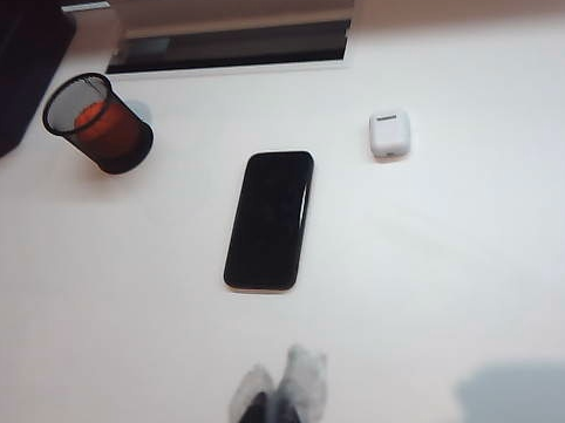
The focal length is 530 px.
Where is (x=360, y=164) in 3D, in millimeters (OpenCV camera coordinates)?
(87, -52, 587)

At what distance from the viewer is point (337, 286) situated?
0.534 m

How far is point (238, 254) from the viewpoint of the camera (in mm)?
580

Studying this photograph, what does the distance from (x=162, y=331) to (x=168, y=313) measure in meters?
0.019

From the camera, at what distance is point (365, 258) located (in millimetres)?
537

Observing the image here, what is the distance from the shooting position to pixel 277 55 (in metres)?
0.707

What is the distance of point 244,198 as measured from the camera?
61.0 cm

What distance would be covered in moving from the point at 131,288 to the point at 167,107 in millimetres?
256

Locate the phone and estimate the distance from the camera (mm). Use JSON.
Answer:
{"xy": [271, 219], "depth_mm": 584}

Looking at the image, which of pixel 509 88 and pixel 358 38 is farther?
pixel 358 38

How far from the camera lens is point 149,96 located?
758mm

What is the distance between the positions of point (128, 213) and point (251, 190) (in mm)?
169

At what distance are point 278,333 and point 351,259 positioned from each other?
10.3 cm

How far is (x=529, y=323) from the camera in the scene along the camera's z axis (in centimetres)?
45.5

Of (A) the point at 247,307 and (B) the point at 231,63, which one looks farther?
(B) the point at 231,63

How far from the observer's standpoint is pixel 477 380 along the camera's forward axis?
45.1cm

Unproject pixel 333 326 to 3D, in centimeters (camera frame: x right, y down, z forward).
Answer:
(5.0, 11.1, 51.8)

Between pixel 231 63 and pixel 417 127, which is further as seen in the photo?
pixel 231 63
